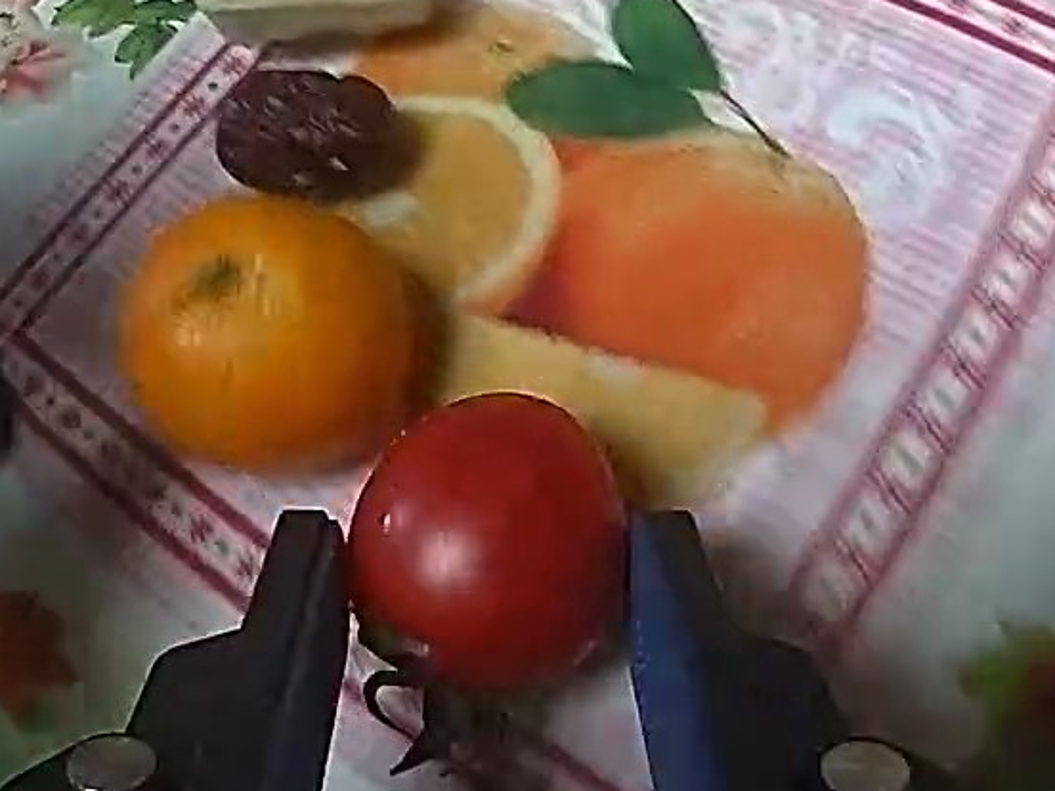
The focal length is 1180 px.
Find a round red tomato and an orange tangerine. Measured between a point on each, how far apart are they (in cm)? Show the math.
Round red tomato: pixel (486, 566), depth ~ 11.0 cm
Orange tangerine: pixel (264, 327), depth ~ 12.9 cm
Difference in the image plane ~ 3.3 cm
Depth difference = 12.9 - 11.0 = 1.9 cm
Distance = sqrt(difference in the image plane**2 + depth difference**2) = sqrt(3.3**2 + 1.9**2) = 3.8 cm
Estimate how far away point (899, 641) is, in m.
0.122
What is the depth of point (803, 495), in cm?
13.3
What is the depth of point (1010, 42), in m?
0.158
